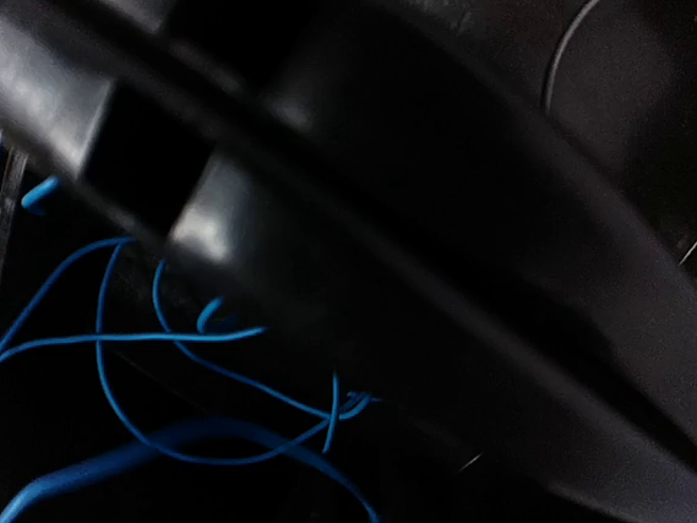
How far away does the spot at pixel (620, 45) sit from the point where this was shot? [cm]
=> 7.8 cm
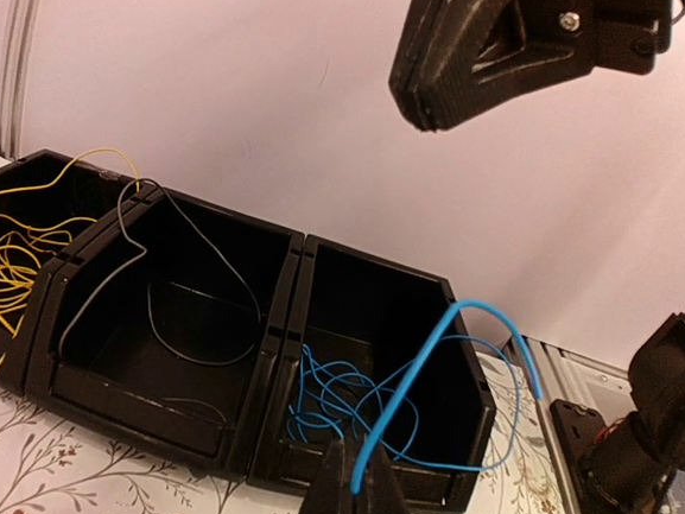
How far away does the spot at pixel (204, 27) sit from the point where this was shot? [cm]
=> 35.6 cm
